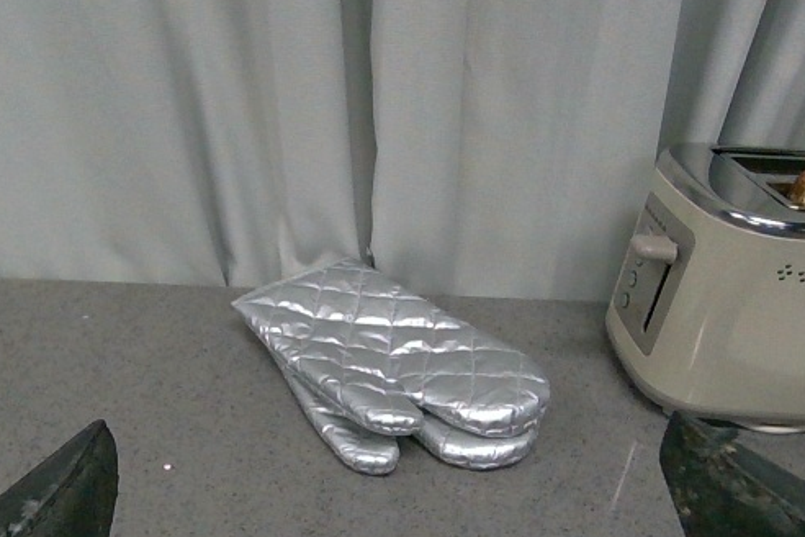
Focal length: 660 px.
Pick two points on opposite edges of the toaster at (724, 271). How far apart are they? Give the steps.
Physical span ≈ 22.4 cm
Opposite edges: (724, 148), (724, 418)
Span in pixels = 418 - 148 = 270 px
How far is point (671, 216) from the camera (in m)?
0.49
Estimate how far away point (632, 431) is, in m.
0.52
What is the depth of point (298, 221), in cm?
65.5
